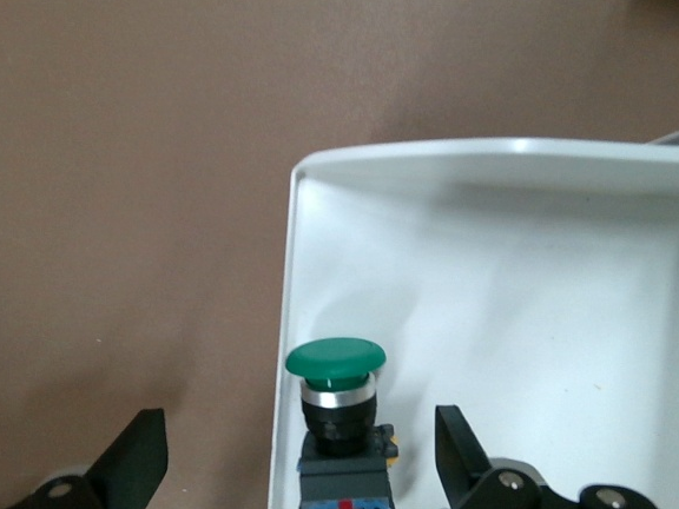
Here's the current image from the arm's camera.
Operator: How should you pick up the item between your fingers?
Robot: Grip it gently by its dark body and avoid pressing down on the cap.
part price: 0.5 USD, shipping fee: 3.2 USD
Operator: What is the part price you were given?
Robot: The part price is 0.5 USD.
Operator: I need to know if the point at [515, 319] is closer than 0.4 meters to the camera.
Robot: Yes.
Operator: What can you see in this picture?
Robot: A push button with a green mushroom-shaped cap stands between my two black gripper fingers, over a white tray-like container on a plain brown surface.
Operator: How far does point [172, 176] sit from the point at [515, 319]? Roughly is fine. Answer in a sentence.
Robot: distance from the point at [515, 319] to point [172, 176] is roughly 0.21 meters
